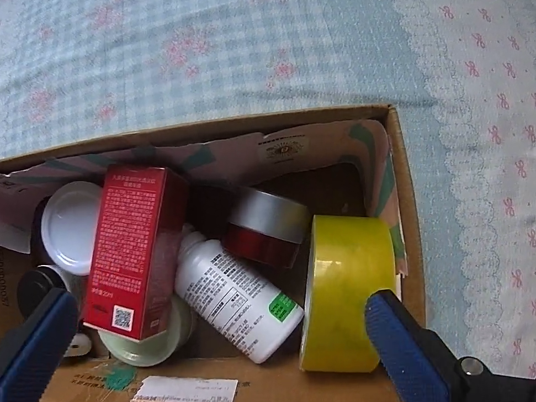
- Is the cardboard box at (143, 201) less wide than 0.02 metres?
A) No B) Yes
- A
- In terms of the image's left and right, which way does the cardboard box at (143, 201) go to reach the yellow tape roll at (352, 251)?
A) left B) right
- B
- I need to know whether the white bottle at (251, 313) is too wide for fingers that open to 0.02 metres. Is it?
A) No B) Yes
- B
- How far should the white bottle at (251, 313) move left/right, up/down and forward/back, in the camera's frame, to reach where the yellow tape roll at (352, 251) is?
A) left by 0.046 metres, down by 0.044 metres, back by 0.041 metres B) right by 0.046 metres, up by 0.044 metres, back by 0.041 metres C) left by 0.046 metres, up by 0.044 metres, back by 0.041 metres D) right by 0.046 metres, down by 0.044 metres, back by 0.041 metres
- B
